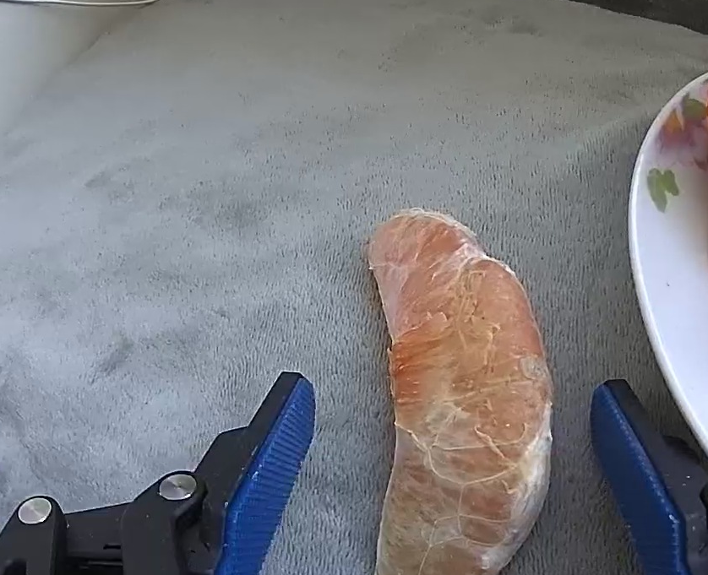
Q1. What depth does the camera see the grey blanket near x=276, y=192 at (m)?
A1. approx. 0.188 metres

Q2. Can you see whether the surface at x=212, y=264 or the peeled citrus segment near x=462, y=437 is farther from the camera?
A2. the surface at x=212, y=264

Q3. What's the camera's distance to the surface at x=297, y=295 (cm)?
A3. approx. 16.2 centimetres

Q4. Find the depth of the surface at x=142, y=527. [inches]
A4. approx. 2.8 inches

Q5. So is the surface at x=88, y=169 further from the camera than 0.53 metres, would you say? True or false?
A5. false

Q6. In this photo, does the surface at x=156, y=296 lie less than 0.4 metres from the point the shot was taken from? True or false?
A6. true

